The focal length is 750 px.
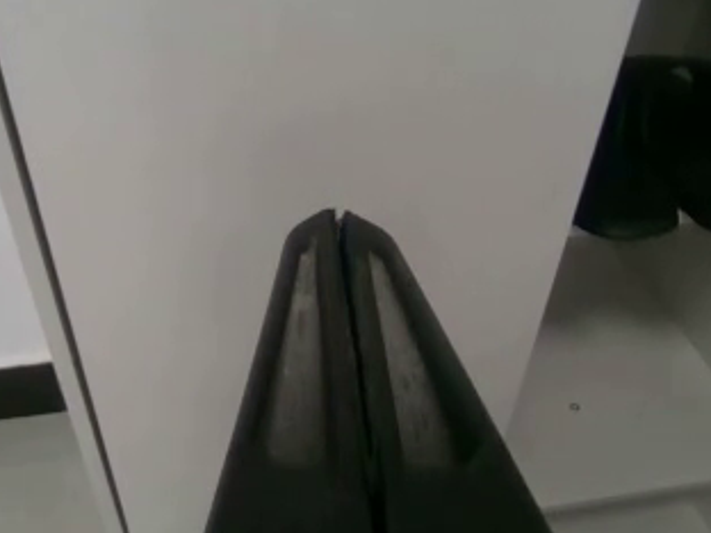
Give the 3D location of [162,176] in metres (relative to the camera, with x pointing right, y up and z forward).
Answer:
(-0.097, 0.045, 0.365)

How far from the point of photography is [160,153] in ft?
1.164

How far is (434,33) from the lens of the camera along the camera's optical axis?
1.137 feet

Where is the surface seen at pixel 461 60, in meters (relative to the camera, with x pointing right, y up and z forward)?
(0.049, 0.098, 0.359)

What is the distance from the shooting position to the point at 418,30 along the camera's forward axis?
1.127 ft

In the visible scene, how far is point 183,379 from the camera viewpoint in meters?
0.473

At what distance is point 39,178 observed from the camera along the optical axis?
34.8 centimetres

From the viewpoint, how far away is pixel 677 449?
0.729 metres

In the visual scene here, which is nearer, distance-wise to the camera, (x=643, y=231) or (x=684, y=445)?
(x=643, y=231)

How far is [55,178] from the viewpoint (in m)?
0.351

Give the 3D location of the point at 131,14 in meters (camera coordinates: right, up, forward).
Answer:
(-0.095, 0.106, 0.305)

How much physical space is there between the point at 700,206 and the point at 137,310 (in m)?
0.410

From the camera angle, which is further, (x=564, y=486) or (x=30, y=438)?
(x=30, y=438)

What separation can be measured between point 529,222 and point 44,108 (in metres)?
0.273

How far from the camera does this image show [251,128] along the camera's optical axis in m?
0.358

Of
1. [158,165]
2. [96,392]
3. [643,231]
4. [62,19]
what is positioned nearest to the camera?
[62,19]

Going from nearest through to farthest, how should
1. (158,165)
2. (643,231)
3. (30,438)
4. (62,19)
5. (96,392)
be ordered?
1. (62,19)
2. (158,165)
3. (96,392)
4. (643,231)
5. (30,438)

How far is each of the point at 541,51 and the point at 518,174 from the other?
7.3 centimetres

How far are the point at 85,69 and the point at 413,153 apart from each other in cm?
16.8

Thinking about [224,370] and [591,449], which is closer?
[224,370]

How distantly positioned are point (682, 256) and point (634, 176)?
281 mm

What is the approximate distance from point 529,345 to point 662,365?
349 millimetres

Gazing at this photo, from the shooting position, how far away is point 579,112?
39.7cm
